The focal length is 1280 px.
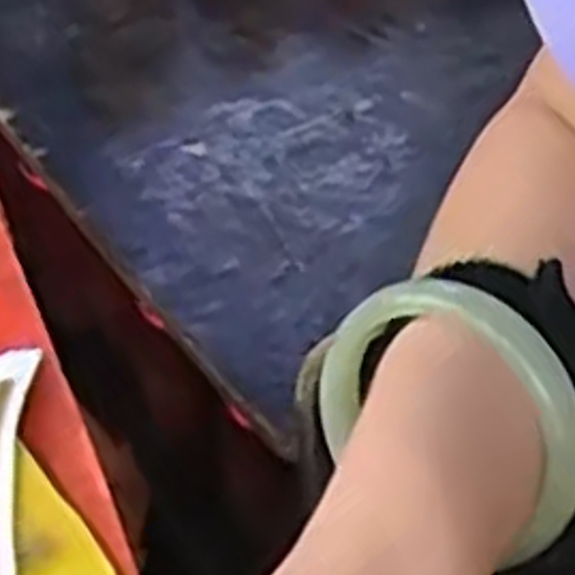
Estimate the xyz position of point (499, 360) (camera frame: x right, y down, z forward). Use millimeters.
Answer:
(51, 18, 308)

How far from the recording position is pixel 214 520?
0.743m

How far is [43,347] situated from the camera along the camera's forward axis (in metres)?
0.467

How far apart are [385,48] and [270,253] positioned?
267mm

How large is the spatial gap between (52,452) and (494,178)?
6.59 inches

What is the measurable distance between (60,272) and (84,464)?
49.2cm

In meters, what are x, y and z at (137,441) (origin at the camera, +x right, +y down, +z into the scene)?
(-0.088, 0.091, 0.783)

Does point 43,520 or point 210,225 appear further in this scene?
point 210,225

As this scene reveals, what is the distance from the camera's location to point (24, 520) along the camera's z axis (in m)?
0.403

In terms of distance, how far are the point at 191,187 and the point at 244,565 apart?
0.254 m

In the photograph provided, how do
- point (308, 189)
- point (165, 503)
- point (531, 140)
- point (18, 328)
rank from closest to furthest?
point (531, 140) < point (18, 328) < point (165, 503) < point (308, 189)

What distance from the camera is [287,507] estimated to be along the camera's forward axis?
0.744 m

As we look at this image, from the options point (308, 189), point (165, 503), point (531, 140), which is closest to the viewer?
point (531, 140)

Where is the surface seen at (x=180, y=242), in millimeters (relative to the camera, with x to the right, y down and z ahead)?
(-65, -28, 799)

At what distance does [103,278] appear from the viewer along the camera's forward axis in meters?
0.897

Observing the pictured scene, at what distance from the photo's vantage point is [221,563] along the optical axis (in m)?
0.728

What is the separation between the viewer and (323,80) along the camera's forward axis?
946 millimetres

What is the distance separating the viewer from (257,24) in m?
1.016

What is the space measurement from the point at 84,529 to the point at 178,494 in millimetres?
360

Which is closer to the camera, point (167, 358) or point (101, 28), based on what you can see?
point (167, 358)

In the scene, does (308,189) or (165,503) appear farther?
(308,189)

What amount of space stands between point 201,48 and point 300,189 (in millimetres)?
219

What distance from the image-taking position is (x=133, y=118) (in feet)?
3.018
